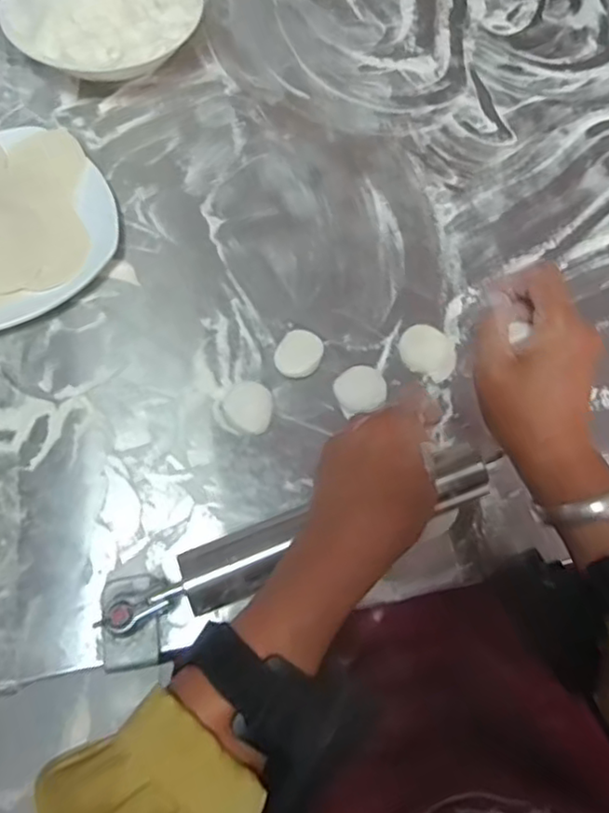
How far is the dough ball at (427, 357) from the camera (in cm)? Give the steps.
Opposite edges: (399, 338), (455, 366)
Physical span ≈ 4.8 cm
Span in pixels = √((455 - 399)² + (366 - 338)²) = 63 px
Focal length ≈ 640 px
Depth = focal length × physical span / span in pixels = 640 × 4.8 / 63 = 48.8 cm
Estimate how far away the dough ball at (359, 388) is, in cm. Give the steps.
Opposite edges: (336, 400), (384, 377)
Physical span ≈ 3.9 cm
Span in pixels = √((384 - 336)² + (400 - 377)²) = 53 px
Depth = focal length × physical span / span in pixels = 640 × 3.9 / 53 = 47.1 cm
